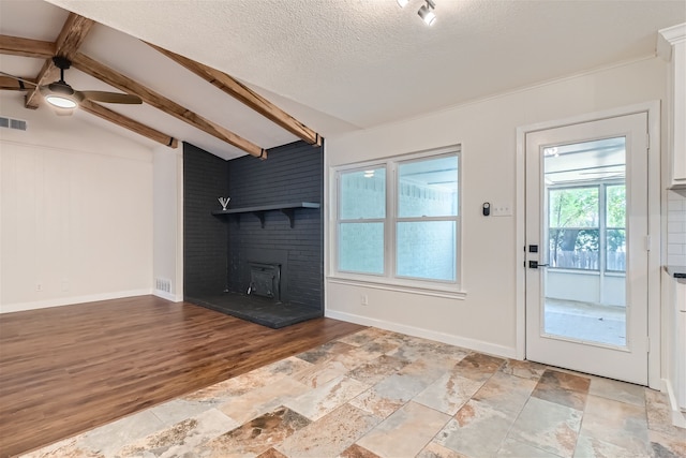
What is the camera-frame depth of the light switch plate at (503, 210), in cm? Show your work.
Edges: (491, 210), (513, 210)
Real size across the line of sight ≈ 21.6 cm
Size in the image = 513 − 491 = 22 px
Focal length ≈ 330 px
Distance from the camera = focal length × real size ÷ size in the image = 330 × 21.6 ÷ 22 = 324.0 cm
